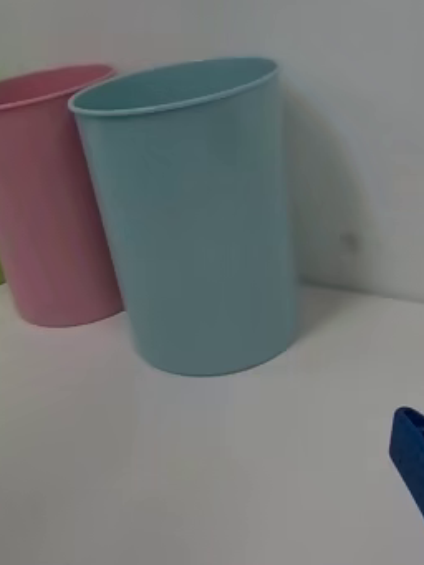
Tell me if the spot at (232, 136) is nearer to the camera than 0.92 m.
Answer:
Yes.
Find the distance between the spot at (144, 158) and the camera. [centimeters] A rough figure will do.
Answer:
Somewhere near 44 cm.
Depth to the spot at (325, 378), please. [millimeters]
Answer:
Close to 507 mm.
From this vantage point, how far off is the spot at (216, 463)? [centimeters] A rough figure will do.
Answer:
I'd estimate 44 cm.
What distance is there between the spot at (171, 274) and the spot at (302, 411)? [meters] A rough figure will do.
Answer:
Approximately 0.14 m.
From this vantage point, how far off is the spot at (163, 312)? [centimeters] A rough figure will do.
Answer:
51 cm.
